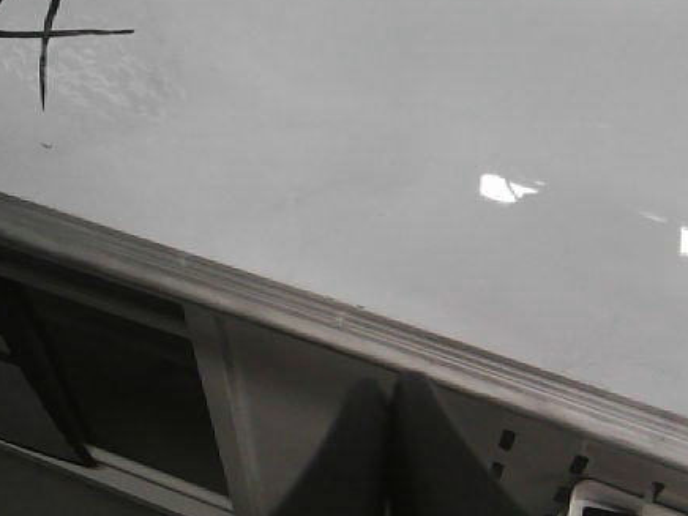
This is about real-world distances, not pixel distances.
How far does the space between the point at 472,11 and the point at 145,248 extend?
17.0cm

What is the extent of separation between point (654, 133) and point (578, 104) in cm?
2.9

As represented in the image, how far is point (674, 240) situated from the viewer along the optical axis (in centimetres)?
27.9

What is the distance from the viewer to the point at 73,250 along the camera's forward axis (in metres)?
0.349

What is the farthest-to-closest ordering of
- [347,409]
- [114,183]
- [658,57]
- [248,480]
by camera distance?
[248,480]
[114,183]
[658,57]
[347,409]

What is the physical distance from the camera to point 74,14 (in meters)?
0.336

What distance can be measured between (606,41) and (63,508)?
106.7 centimetres

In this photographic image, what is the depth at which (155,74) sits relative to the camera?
1.081ft

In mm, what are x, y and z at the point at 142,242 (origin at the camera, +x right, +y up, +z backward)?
(-87, 7, -343)

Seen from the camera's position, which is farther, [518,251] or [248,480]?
[248,480]

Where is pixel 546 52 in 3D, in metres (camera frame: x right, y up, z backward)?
(0.076, 0.077, -0.282)

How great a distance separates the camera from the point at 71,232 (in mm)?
350

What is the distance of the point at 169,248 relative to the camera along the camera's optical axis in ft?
1.113

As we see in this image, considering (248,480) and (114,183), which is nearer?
(114,183)

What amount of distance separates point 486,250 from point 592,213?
4.2 centimetres

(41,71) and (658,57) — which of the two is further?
(41,71)

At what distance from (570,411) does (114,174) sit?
0.214m

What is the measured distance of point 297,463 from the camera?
21.96 inches

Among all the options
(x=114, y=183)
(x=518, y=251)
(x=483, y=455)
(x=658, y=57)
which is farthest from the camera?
(x=483, y=455)

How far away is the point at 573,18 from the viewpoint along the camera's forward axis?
0.911 ft

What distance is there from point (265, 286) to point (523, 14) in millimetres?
151

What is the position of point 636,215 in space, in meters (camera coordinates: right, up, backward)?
(0.109, 0.016, -0.282)

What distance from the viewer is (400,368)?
1.027 ft
